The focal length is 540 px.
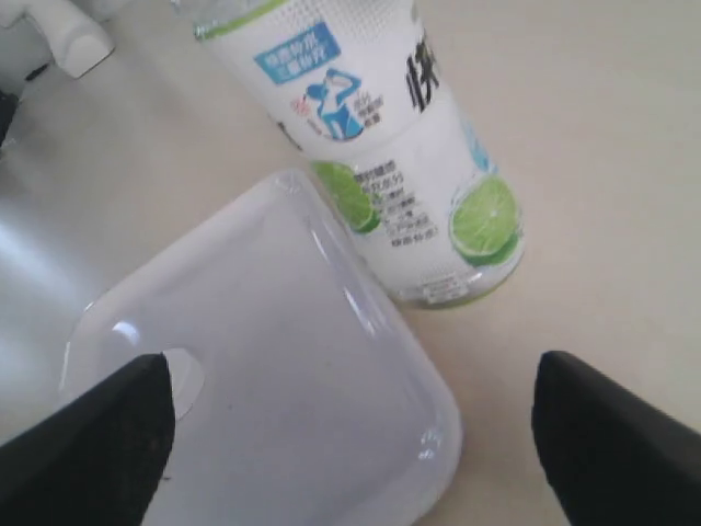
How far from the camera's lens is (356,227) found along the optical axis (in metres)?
0.200

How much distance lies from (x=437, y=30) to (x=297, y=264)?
0.725 feet

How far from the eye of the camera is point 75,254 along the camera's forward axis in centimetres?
46.9

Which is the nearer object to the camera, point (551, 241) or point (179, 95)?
point (551, 241)

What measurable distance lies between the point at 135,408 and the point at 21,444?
20mm

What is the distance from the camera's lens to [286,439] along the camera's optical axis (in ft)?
0.748

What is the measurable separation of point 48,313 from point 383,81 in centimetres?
37.3

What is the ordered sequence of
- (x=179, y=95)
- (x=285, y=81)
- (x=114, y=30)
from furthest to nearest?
(x=114, y=30), (x=179, y=95), (x=285, y=81)

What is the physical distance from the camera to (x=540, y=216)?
237mm

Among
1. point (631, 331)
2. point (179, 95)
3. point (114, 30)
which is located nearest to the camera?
point (631, 331)

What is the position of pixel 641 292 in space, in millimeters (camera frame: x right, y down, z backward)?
(102, 18, -190)

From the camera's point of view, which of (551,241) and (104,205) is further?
(104,205)

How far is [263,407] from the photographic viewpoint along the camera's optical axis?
24.6 centimetres

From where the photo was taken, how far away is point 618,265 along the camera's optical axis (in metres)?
0.202

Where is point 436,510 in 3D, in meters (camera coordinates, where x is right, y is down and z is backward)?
(0.029, 0.088, -0.179)

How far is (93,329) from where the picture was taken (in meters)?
0.364

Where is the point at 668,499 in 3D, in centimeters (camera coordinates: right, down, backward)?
(4.0, 3.2, -6.8)

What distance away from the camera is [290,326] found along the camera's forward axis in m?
0.271

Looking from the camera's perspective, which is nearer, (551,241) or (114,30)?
(551,241)

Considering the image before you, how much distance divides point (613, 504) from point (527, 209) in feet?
0.583

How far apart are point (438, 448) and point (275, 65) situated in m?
0.139

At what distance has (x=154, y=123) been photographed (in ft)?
1.952

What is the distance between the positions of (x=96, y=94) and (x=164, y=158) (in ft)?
1.307
